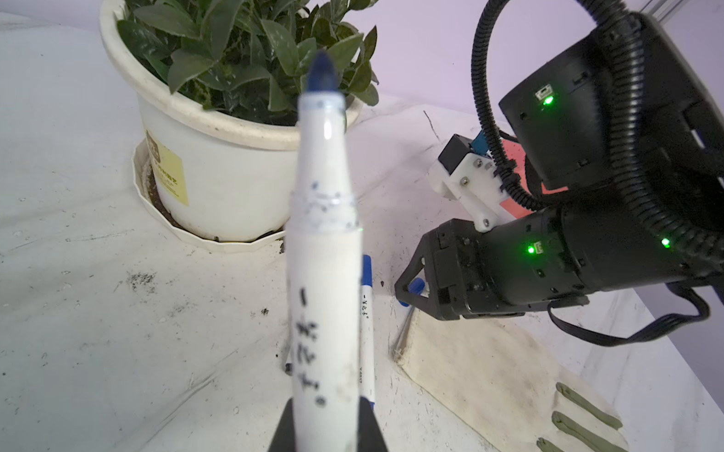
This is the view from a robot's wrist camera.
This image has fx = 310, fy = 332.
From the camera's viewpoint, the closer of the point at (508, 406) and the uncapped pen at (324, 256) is the uncapped pen at (324, 256).
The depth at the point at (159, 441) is 7.1 inches.
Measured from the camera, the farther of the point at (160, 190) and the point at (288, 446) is the point at (160, 190).
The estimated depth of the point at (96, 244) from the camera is 8.8 inches.
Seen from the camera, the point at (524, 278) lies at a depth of 8.4 inches.
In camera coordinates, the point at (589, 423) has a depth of 13.2 inches.
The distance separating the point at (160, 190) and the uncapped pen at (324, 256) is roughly 9.9 inches.
